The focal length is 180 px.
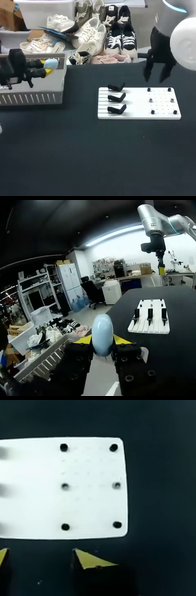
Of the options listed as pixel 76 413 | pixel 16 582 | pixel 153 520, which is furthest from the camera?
pixel 153 520

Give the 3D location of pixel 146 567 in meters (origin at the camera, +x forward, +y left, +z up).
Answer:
(0.304, -0.094, -0.122)

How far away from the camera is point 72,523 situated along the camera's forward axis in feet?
0.888

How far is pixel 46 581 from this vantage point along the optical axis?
26.6cm

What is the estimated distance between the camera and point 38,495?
261mm

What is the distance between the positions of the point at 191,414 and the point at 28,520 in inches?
15.89

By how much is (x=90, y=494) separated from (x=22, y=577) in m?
0.174

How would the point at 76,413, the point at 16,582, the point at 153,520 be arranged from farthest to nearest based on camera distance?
the point at 153,520 → the point at 76,413 → the point at 16,582

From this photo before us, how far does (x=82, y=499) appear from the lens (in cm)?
27.5

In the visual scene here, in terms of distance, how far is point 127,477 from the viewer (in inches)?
11.78

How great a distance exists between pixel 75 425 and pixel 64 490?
113mm

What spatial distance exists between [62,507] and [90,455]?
0.093m

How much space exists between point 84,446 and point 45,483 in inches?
3.42

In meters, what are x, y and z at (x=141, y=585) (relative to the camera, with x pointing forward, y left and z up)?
(0.302, -0.089, -0.157)

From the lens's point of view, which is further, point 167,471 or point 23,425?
point 167,471

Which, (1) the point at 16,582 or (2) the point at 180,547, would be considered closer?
(1) the point at 16,582

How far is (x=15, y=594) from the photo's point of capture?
0.254 metres

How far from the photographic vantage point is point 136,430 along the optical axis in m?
0.310

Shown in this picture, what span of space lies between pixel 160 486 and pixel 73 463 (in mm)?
159

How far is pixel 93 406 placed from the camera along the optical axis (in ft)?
0.968

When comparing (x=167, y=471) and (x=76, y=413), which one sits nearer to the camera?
(x=76, y=413)

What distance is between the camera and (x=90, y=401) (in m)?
0.295

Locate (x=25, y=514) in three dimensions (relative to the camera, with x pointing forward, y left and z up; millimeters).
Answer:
(255, 107, -26)
